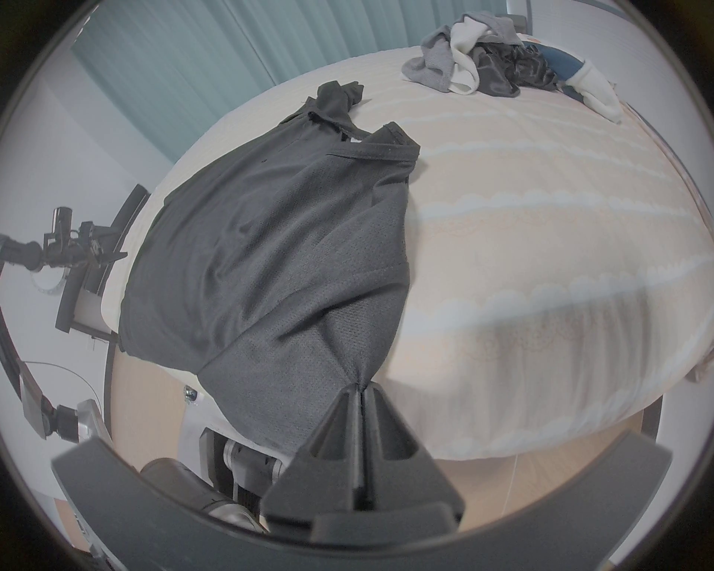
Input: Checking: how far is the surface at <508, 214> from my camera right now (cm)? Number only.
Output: 10.7
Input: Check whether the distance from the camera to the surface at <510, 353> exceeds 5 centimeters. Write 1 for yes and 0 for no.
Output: 1
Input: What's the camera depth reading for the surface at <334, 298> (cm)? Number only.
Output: 10.3
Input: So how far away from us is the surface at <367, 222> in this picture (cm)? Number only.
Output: 11.6
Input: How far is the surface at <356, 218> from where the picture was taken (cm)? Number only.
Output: 12.4
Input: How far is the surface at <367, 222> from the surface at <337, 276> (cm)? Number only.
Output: 3.9
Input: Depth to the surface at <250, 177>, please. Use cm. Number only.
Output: 21.5
